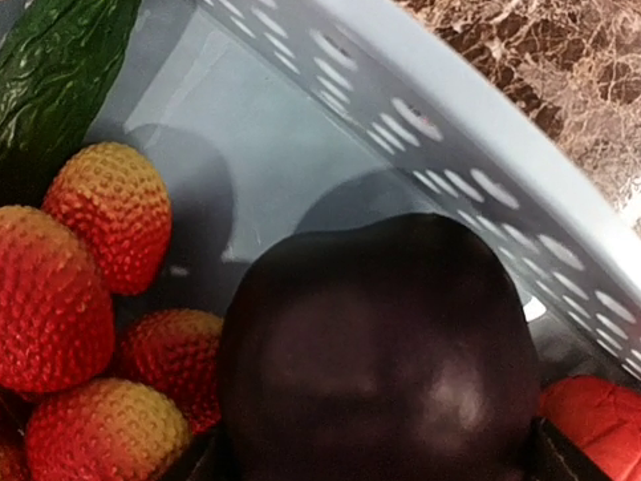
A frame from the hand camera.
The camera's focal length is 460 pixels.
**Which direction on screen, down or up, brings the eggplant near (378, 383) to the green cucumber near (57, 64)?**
up

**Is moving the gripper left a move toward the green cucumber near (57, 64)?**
Yes.

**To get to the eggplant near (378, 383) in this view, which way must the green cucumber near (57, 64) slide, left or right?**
right

